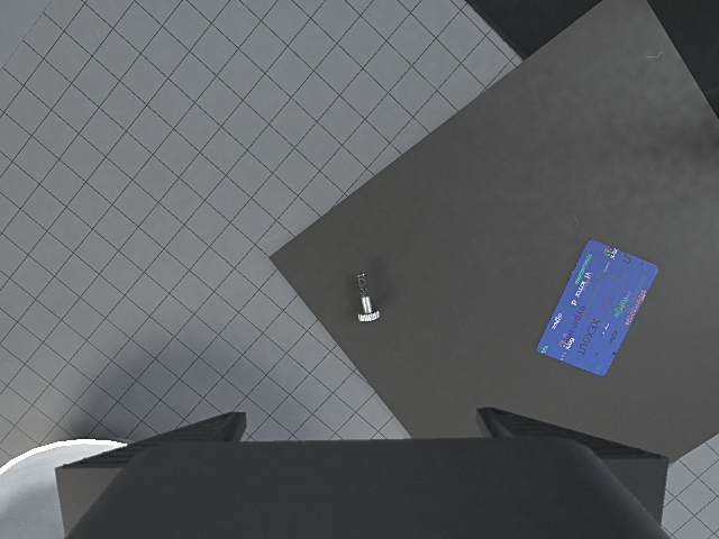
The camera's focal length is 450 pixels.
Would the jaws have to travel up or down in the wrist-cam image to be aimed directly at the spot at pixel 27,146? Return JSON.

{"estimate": "up"}

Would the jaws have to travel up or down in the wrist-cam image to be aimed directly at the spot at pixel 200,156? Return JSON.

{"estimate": "up"}

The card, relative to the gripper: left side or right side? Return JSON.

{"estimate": "right"}

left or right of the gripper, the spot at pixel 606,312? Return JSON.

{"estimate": "right"}

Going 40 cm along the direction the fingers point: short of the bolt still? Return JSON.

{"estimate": false}

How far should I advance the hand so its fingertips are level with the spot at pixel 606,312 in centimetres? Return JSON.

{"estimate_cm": 16.2}

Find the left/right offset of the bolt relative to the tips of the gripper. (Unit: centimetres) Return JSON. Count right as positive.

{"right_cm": 0.5}

